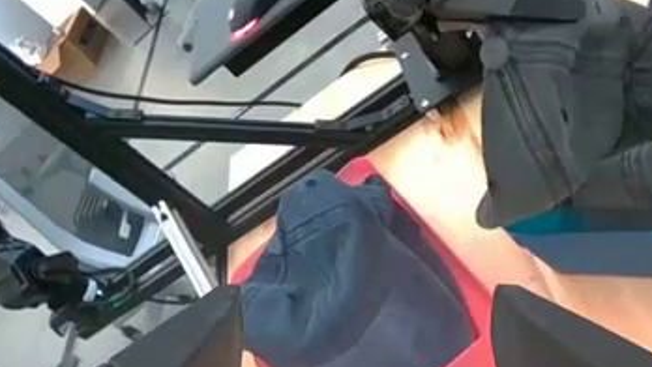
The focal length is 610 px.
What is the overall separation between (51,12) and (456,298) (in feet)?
17.181

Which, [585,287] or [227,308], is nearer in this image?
[227,308]

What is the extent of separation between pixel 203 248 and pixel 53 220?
4.172 feet

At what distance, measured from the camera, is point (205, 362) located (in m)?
0.077

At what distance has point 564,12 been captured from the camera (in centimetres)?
29.9

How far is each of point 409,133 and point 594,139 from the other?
36.3cm

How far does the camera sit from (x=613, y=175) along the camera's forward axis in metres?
0.328

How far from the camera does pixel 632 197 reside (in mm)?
335

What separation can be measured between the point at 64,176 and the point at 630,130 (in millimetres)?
1988

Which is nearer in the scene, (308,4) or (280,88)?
(308,4)

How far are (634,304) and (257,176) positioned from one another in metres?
0.490

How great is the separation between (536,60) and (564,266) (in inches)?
7.79

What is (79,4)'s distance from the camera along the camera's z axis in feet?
16.183

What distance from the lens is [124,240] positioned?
1.984 metres

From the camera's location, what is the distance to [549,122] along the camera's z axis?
305 mm

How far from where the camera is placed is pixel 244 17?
3.330 feet

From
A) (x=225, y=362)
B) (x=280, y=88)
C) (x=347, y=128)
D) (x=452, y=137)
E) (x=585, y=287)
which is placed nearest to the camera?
(x=225, y=362)

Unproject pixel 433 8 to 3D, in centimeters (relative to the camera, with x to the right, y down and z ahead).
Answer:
(5.4, -8.7, 30.7)

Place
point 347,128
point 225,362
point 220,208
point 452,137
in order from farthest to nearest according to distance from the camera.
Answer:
point 220,208, point 347,128, point 452,137, point 225,362

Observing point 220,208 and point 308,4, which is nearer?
point 220,208

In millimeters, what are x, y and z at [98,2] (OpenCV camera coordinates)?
(-1843, -1460, 4944)

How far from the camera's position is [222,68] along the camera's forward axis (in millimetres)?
1036

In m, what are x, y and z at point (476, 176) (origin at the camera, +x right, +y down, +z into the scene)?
(0.141, -0.006, 0.571)
